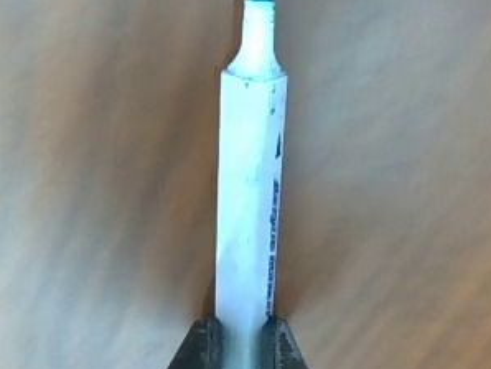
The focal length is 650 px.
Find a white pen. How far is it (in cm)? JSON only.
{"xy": [252, 81], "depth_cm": 12.0}
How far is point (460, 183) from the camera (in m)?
0.14
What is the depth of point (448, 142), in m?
0.14
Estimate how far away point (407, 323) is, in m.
0.16
